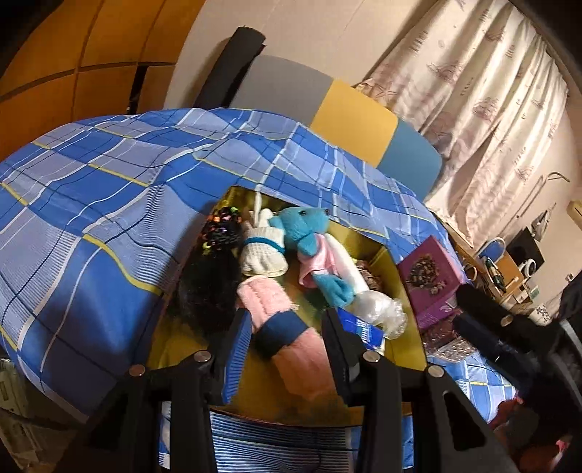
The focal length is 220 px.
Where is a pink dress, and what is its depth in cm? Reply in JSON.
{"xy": [322, 263], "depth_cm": 25.9}
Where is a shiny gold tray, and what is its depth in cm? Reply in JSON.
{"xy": [263, 398], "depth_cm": 16.4}
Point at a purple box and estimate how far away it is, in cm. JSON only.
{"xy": [431, 276], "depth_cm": 25.8}
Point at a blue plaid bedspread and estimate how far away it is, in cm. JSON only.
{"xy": [106, 202], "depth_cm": 23.2}
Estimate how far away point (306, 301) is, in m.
0.263
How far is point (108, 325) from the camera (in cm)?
14.0
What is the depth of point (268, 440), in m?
0.135
